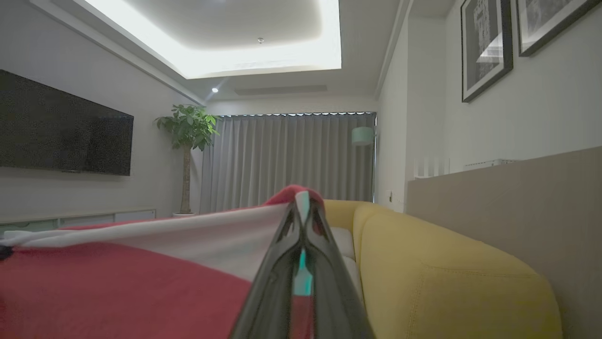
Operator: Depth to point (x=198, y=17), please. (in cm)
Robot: 246.1 cm
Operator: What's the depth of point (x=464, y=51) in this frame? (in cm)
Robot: 135.6 cm
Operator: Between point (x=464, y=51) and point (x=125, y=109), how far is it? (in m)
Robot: 3.445 m
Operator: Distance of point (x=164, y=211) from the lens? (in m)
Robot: 3.341 m
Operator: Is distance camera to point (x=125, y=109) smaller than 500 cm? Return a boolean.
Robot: true
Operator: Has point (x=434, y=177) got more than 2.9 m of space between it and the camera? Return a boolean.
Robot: false
